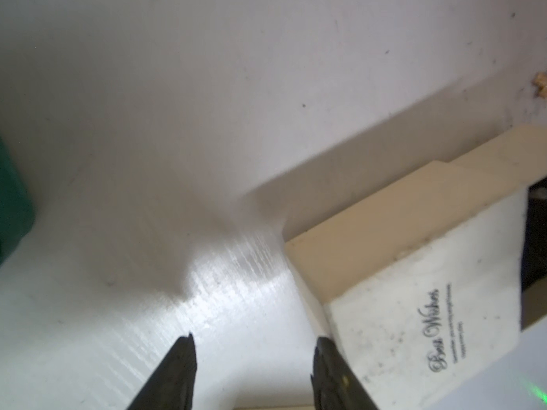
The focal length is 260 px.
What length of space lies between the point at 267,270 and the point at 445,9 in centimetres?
11.3

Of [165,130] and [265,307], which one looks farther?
[265,307]

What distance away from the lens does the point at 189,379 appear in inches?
3.46

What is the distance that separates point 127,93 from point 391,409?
144 millimetres

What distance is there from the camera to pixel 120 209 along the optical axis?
0.284 feet

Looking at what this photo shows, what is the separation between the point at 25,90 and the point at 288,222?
9.3cm

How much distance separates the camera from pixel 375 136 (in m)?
0.106

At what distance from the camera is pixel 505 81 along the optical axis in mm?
118

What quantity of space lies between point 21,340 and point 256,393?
4.04 inches

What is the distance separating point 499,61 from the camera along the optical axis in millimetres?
114

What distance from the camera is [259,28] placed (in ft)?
0.267

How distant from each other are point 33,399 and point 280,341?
102 mm

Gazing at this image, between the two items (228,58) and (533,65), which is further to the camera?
(533,65)

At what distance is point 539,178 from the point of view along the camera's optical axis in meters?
0.094

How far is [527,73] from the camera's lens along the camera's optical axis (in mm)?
121

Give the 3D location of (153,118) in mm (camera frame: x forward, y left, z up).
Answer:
(80, 38, 26)

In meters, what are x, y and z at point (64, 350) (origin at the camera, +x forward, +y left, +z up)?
(0.096, 0.080, -0.052)

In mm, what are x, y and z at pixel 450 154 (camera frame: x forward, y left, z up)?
(121, -77, 21)

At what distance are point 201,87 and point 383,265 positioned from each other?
77mm

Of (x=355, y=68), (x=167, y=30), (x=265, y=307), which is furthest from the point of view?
(x=265, y=307)

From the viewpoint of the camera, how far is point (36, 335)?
9.1 centimetres

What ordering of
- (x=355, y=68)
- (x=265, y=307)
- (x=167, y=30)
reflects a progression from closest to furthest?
(x=167, y=30) → (x=355, y=68) → (x=265, y=307)

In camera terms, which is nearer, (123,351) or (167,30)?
(167,30)
